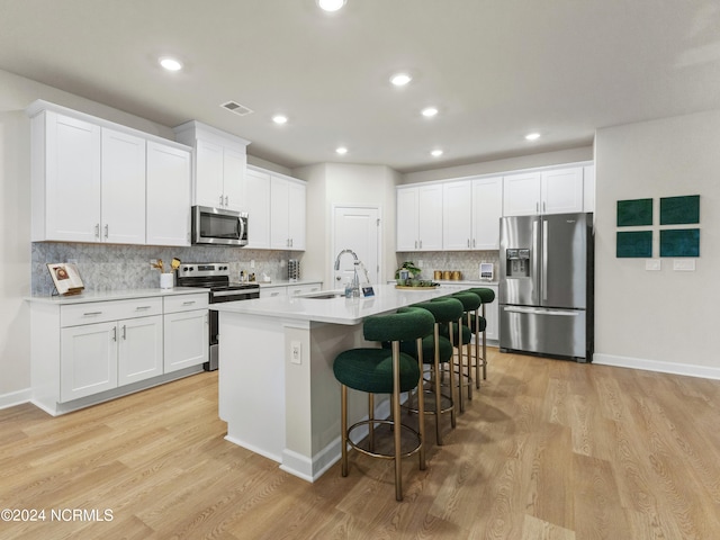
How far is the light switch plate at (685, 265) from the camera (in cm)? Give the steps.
Opposite edges: (672, 264), (695, 264)
True size: about 24.3 cm
Size in the image = 695 - 672 = 23 px
Focal length: about 360 px
Depth = focal length * true size / size in the image = 360 * 24.3 / 23 = 380.3 cm
